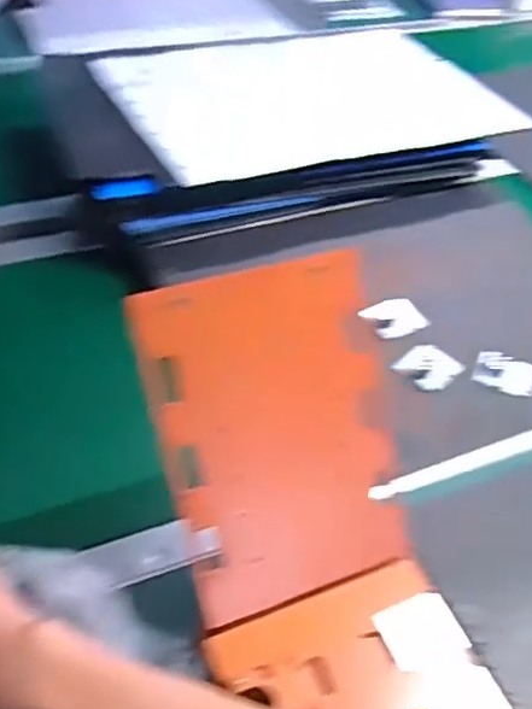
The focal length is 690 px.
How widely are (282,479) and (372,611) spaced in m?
0.119

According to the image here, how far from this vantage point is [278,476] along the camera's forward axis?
1.608 ft

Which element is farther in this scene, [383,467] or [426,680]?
[383,467]

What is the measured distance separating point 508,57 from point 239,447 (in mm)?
1280

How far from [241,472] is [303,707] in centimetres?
16.2

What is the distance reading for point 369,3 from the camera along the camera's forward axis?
1.426 metres

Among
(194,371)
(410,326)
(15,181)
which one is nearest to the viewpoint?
(194,371)

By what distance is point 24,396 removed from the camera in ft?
2.998

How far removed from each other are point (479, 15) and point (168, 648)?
4.363 feet

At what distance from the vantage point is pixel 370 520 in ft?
1.679

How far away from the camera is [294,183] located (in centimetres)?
81.8

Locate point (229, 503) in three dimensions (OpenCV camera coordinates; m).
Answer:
(-0.025, 0.105, 0.476)

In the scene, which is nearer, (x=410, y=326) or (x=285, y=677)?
(x=285, y=677)

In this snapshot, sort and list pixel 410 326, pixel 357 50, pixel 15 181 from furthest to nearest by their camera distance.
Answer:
pixel 357 50 > pixel 15 181 > pixel 410 326

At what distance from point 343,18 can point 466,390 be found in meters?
0.953

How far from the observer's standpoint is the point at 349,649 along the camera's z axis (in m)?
0.477

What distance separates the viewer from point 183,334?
0.445m

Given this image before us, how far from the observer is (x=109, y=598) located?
485mm

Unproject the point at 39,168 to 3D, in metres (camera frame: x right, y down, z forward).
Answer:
(-0.274, -0.224, 0.853)

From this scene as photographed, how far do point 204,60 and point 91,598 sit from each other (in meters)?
0.721

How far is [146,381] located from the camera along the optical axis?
0.434 m

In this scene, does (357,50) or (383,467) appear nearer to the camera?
(383,467)

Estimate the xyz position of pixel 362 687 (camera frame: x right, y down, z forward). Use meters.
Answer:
(0.067, 0.231, 0.460)
